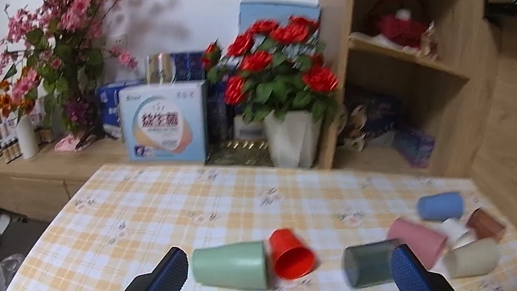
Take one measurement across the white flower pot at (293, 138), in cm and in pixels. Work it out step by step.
Physical span: about 14.0 cm
Opposite edges: (267, 139), (318, 139)
Apparent span = 318 - 267 = 51 px
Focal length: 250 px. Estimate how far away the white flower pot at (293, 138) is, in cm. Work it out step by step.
Depth = focal length * physical span / apparent span = 250 * 14.0 / 51 = 68.6 cm
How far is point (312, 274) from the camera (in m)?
0.385
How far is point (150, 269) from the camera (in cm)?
35.0
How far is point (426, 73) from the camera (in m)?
0.803
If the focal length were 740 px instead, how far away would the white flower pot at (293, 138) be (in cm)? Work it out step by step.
Depth = focal length * physical span / apparent span = 740 * 14.0 / 51 = 203.1 cm
